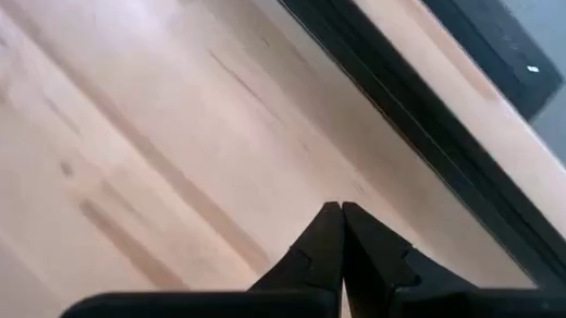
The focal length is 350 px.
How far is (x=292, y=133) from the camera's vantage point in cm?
16.3

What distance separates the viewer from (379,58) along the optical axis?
0.465 feet

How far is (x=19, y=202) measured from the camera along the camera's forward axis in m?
0.185

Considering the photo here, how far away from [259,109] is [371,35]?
0.059m

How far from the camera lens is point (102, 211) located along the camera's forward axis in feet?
0.591

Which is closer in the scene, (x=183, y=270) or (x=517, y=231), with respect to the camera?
(x=517, y=231)

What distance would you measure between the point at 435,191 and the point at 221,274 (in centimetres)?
11.2

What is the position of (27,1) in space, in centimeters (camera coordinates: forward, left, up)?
(16.9, 11.7, 7.2)

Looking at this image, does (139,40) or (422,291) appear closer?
(422,291)

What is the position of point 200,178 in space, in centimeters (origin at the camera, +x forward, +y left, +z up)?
(17.1, 3.9, -0.9)

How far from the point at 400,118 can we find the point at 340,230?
8.5cm

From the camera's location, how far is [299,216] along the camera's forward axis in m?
0.168

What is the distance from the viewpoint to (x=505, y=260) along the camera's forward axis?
0.159 meters

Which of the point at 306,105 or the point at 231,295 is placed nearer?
the point at 231,295

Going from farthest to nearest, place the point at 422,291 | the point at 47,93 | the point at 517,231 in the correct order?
1. the point at 47,93
2. the point at 517,231
3. the point at 422,291

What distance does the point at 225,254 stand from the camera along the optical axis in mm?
176

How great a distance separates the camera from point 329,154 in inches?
6.39

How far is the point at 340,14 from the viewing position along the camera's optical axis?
0.461 ft

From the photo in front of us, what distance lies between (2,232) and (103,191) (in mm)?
59

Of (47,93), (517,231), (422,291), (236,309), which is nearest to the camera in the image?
(236,309)

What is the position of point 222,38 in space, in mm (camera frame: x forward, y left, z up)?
(160, 27, 54)

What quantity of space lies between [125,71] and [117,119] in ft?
0.075
